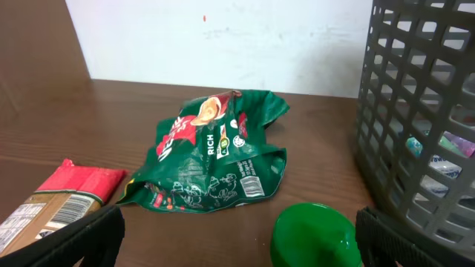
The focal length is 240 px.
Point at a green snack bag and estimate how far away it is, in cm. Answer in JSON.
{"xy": [211, 170], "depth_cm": 27.2}
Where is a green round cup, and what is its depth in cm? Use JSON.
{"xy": [314, 242], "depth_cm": 18.0}
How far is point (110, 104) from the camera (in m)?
0.557
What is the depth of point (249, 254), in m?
0.256
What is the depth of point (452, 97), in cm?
17.1
